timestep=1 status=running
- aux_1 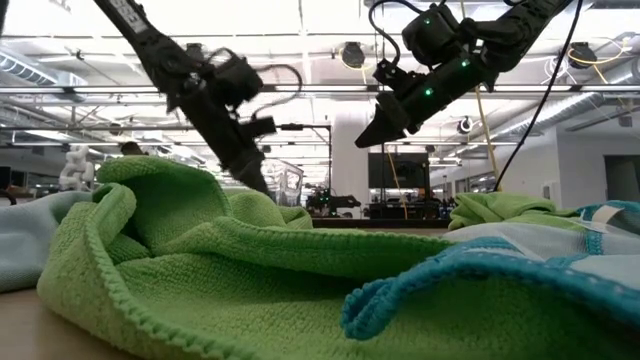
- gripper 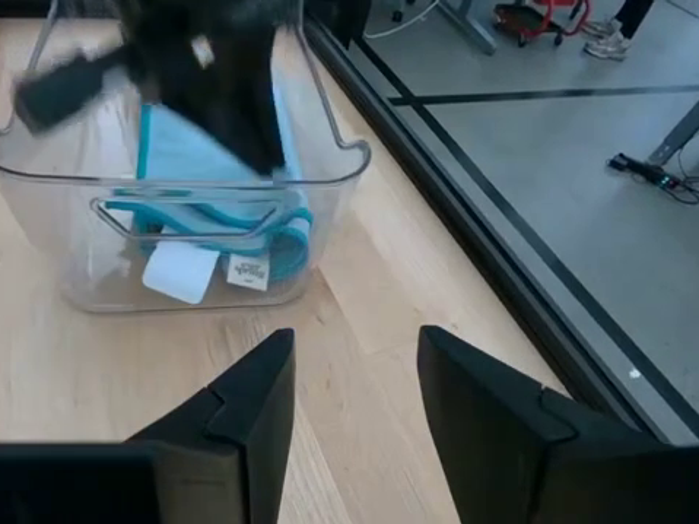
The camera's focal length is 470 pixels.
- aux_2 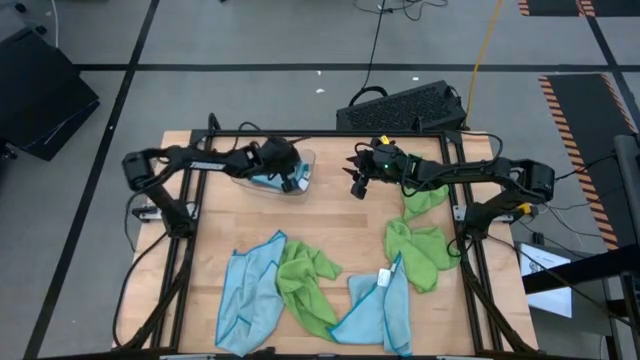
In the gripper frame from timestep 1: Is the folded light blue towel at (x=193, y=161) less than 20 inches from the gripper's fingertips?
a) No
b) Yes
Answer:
b
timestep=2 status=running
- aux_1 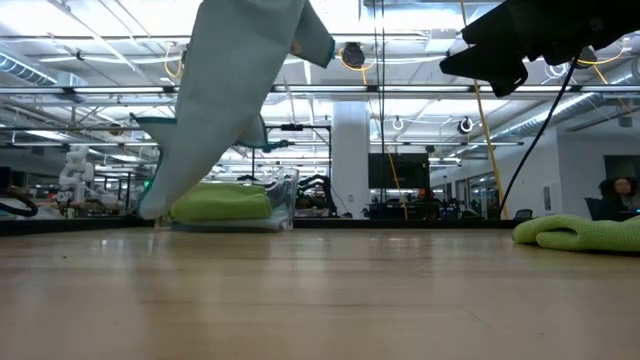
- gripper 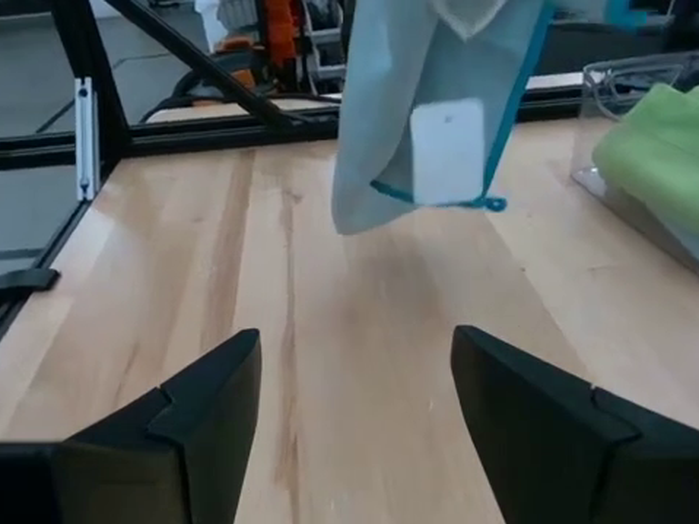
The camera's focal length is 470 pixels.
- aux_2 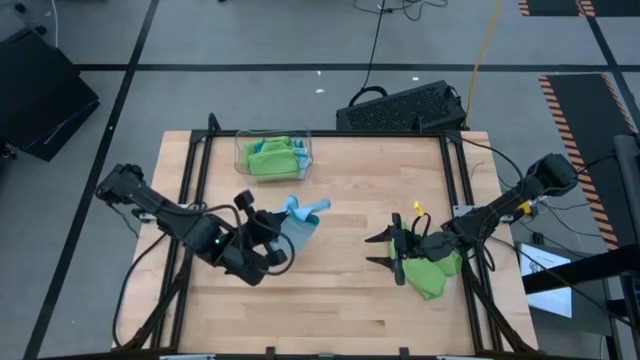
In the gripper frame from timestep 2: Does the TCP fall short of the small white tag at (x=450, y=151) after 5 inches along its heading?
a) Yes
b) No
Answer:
a
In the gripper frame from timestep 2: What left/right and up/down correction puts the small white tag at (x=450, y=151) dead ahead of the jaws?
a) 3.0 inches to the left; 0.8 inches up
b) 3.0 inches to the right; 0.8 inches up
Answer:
b
